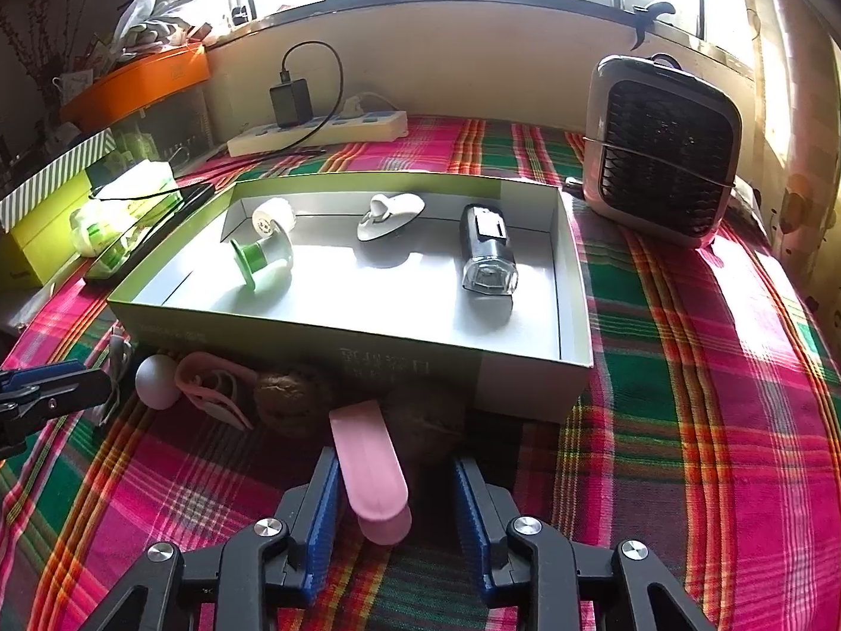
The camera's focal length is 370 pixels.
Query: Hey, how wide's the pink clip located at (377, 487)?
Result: 1.7 cm or so.
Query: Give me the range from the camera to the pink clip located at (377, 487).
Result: About 10.2 cm from the camera.
